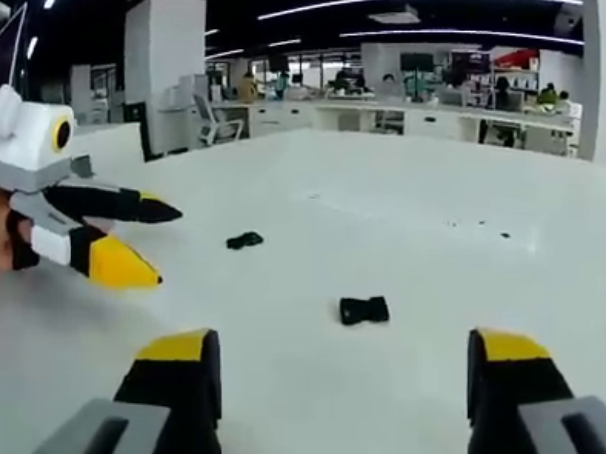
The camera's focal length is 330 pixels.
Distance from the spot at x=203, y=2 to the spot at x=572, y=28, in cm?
About 584.9 centimeters

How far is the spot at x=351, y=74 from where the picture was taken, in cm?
About 439.2 centimeters

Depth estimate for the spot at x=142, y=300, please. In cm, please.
About 21.4 centimeters

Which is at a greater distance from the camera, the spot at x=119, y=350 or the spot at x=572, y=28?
The spot at x=572, y=28

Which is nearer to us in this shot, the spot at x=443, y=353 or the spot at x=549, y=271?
The spot at x=443, y=353

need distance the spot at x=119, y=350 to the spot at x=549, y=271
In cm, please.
About 31.4 centimeters

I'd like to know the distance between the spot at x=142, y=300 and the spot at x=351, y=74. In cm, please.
About 483.5 centimeters

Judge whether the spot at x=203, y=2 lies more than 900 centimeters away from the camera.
No

